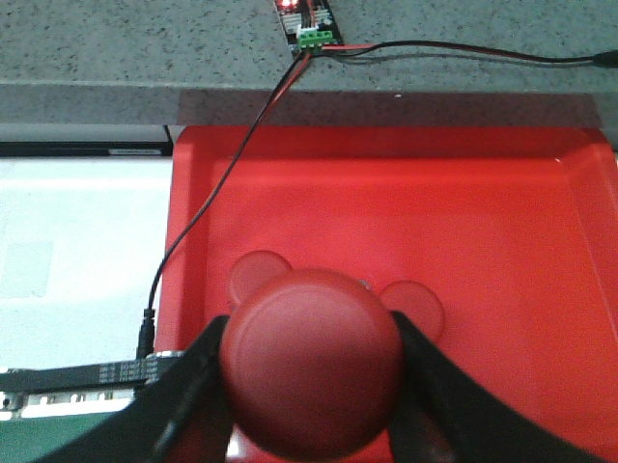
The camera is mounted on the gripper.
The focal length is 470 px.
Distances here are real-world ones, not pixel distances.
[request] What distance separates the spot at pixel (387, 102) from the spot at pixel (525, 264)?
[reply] 159 millimeters
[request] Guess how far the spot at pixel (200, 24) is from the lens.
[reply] 309 millimeters
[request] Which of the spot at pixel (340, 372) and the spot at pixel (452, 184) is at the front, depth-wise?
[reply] the spot at pixel (340, 372)
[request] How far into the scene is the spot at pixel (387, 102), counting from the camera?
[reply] 305 millimeters
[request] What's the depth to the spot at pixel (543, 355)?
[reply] 322 millimeters
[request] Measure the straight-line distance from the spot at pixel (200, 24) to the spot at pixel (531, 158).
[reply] 273 millimeters
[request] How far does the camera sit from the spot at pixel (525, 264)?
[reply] 350 millimeters
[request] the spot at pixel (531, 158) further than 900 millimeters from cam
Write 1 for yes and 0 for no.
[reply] 0
